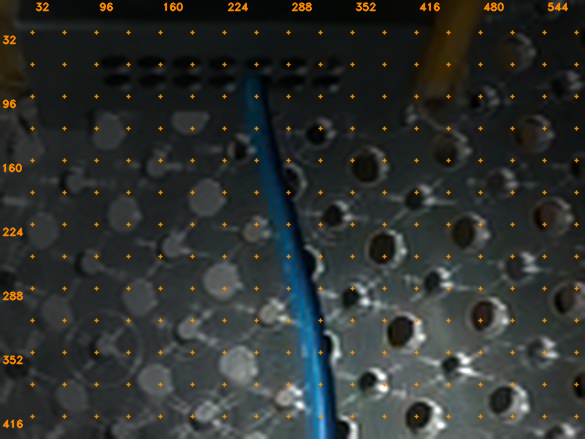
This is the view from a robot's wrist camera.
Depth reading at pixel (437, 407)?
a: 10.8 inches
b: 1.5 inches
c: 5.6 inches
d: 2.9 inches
a
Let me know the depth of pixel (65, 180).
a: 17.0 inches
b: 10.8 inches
b
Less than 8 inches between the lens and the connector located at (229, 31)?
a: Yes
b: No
a
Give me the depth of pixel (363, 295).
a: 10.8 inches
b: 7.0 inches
a
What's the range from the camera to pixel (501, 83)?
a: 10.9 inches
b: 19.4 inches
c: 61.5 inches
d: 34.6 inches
a
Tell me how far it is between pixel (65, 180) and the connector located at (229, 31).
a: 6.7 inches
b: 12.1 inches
a
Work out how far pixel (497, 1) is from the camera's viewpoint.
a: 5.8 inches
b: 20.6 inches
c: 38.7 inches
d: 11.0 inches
d
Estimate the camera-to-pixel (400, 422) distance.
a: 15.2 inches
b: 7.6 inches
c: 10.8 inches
c
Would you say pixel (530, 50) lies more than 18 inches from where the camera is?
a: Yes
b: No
b
